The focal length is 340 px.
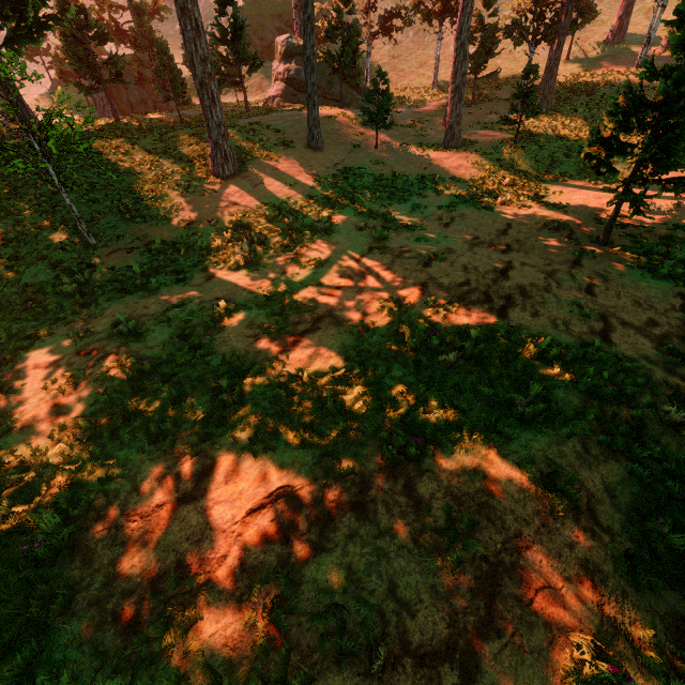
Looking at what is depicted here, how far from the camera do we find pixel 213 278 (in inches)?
425

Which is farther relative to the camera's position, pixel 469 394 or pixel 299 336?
pixel 299 336

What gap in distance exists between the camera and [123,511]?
5.08 meters

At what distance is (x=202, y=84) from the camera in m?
13.8

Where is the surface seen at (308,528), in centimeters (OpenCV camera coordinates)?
(-46, 252, 466)

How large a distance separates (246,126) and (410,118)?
43.7 feet

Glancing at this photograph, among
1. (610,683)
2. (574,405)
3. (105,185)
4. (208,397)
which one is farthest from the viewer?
(105,185)

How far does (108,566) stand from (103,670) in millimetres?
1101

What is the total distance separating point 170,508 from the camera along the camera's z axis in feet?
16.5

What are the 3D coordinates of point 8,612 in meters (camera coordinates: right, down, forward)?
(-4.14, 3.34, 4.23)

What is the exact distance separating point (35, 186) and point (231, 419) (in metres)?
15.7

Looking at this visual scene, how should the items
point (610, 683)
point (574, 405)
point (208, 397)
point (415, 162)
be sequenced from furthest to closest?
point (415, 162) → point (208, 397) → point (574, 405) → point (610, 683)

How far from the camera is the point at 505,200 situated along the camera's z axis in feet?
49.1

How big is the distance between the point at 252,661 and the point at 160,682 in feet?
3.25

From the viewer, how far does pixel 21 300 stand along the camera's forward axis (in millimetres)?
10312

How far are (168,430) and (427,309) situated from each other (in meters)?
5.96

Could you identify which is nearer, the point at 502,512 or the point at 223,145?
the point at 502,512

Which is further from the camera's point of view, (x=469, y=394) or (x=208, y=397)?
(x=208, y=397)

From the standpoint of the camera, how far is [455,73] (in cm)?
1803

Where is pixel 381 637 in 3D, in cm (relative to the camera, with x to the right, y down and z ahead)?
(44, 332, 385)

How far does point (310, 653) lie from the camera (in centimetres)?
378

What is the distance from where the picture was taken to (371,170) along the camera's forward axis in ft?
57.5

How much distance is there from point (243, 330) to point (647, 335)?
9227mm
